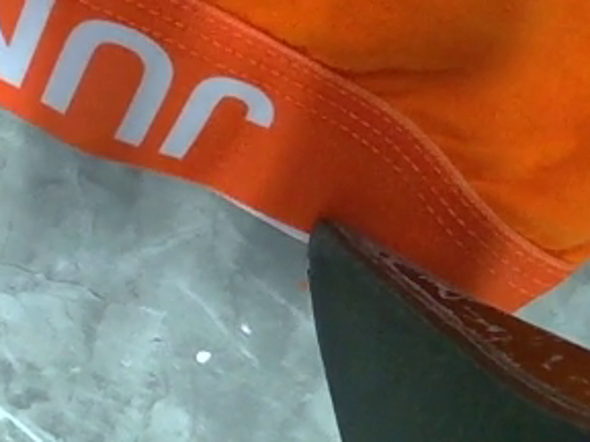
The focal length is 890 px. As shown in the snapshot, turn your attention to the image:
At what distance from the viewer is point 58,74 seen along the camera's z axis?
131 millimetres

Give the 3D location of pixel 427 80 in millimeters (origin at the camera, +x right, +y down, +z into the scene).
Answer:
(18, -21, 134)

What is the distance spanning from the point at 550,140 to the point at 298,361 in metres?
0.063

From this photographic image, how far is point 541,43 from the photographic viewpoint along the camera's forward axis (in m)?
0.131

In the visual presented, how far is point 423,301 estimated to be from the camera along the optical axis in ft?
0.361

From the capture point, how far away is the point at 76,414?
0.183 metres

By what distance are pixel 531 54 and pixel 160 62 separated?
5.2 cm

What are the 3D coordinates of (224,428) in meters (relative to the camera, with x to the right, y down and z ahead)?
(-0.015, 0.042, 0.185)

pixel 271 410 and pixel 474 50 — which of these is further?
pixel 271 410

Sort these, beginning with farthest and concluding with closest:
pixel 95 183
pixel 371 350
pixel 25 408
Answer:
pixel 25 408
pixel 95 183
pixel 371 350

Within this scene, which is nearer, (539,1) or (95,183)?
(539,1)

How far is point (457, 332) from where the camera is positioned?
101mm

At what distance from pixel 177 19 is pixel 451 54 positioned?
39mm

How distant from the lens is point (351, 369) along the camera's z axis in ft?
0.439

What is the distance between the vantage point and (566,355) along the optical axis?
0.098 metres

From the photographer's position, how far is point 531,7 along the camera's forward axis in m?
0.128

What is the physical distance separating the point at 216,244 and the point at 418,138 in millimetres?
42

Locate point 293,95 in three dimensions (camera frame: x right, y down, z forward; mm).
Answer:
(-1, -19, 135)

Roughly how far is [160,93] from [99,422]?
0.270 ft

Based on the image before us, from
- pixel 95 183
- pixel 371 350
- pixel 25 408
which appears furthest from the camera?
pixel 25 408

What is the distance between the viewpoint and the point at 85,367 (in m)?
0.175
